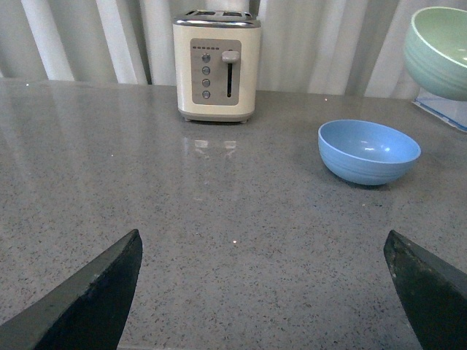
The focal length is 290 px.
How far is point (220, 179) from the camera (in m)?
0.421
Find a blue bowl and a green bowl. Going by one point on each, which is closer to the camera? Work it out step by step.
Blue bowl: at (365, 152), depth ~ 46.6 cm
Green bowl: at (438, 38), depth ~ 37.8 cm
Depths: 37.8 < 46.6
Closer: green bowl
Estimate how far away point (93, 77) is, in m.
0.835
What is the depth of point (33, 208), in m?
0.346
